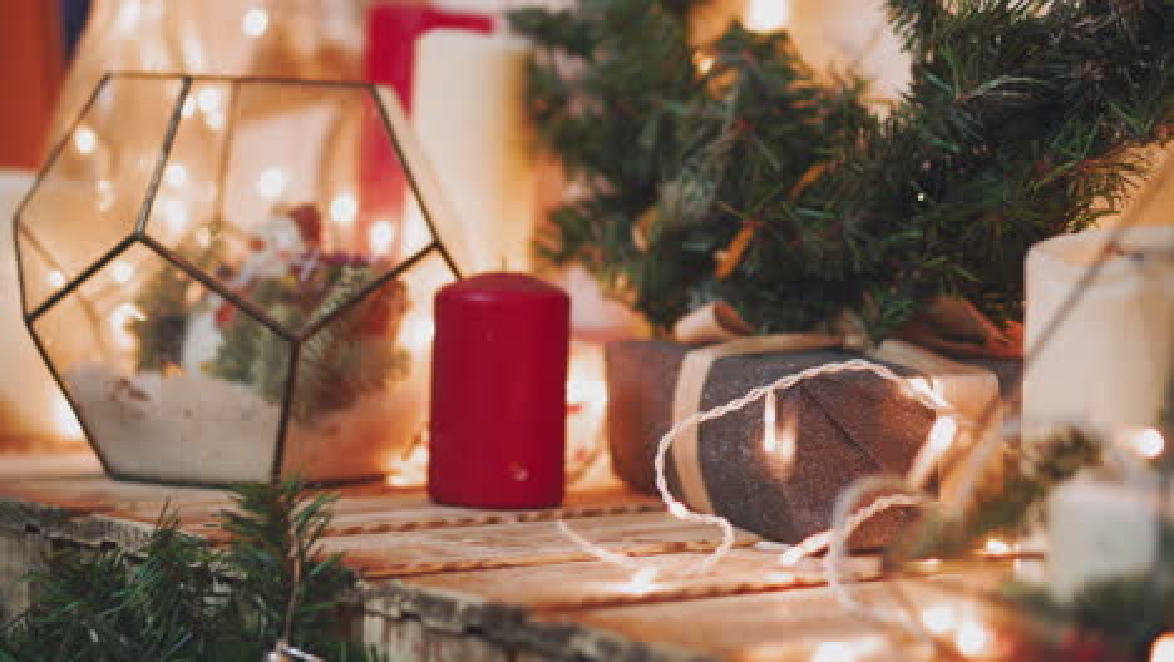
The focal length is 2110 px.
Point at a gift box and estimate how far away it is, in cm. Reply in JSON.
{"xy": [803, 412], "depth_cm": 83.4}
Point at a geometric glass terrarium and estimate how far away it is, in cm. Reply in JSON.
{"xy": [237, 279], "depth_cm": 94.2}
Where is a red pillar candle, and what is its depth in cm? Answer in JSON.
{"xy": [500, 392], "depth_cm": 93.8}
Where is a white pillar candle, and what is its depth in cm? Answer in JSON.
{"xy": [480, 141], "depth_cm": 114.3}
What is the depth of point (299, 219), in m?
0.968
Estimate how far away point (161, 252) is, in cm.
93.8
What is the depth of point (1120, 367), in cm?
74.0
